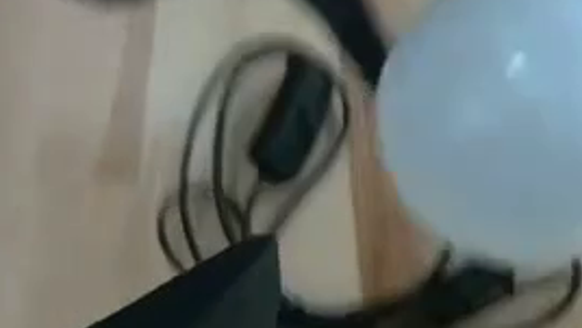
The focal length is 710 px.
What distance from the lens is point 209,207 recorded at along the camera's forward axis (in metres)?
0.316

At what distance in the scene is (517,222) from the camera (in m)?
0.137

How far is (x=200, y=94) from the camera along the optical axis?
1.150 feet

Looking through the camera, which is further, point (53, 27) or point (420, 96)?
point (53, 27)

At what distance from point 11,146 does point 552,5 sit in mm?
272

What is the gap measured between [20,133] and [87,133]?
0.029 metres

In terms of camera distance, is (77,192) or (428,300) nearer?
(428,300)

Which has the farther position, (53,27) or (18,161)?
(53,27)

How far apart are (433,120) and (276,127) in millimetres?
174

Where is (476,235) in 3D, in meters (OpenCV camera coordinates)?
(0.038, 0.015, 0.142)

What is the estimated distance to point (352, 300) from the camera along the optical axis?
11.41 inches

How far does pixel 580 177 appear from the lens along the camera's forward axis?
0.428ft

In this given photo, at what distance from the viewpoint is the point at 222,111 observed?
0.343 metres

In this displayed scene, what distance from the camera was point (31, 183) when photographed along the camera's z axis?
33.1 cm

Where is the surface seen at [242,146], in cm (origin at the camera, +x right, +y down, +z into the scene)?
(-2.0, -0.8, 33.2)

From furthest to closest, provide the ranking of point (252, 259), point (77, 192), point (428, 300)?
1. point (77, 192)
2. point (428, 300)
3. point (252, 259)

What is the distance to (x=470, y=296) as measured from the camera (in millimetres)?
268

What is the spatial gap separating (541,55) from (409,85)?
0.091ft

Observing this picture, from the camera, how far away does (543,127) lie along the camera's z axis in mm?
129

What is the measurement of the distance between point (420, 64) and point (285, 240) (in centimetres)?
17.5

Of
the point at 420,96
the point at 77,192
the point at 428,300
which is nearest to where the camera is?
the point at 420,96

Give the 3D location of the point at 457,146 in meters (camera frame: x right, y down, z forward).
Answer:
(0.033, -0.003, 0.136)

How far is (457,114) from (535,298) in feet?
0.574
